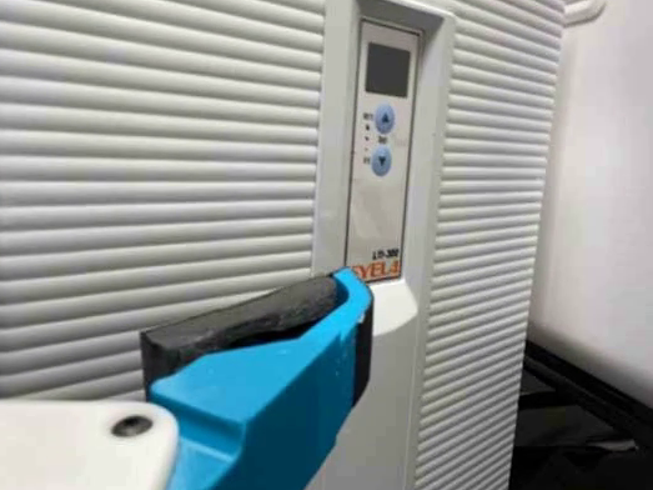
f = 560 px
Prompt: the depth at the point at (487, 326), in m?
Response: 0.312m.

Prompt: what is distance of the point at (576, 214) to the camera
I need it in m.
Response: 0.348m.

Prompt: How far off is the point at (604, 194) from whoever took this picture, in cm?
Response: 33.1cm.

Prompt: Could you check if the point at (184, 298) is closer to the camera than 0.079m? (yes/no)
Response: No.

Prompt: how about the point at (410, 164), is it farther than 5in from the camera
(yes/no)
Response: Yes.

